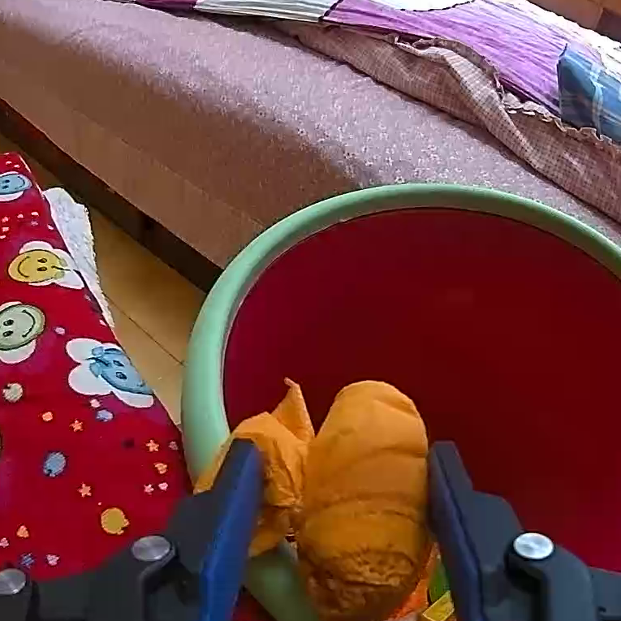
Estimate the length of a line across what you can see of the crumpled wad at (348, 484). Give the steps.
Real size ≈ 4.3 cm
Edges: (293, 543), (417, 413)
Size in the image = √((417 − 293)² + (543 − 413)²) = 180 px
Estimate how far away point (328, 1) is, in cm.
70.3
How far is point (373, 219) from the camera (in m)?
0.25
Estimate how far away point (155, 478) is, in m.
0.15
